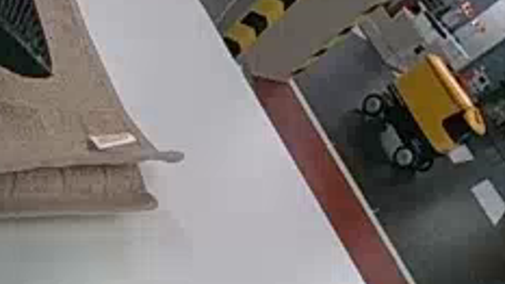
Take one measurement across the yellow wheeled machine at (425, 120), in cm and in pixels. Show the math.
Real size ≈ 73.4 cm
Opposite edges: (397, 80), (448, 153)
Apparent size = √((448 - 397)² + (153 - 80)²) = 89 px
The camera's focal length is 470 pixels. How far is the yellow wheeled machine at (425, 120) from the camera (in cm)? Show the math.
Depth = focal length × real size / apparent size = 470 × 73.4 / 89 = 387.6 cm
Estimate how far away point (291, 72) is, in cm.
296.7
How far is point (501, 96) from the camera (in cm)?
1187.2
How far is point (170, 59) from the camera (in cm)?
44.6
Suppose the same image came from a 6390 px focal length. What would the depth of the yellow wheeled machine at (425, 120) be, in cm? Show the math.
Depth = focal length × real size / apparent size = 6390 × 73.4 / 89 = 5270.0 cm
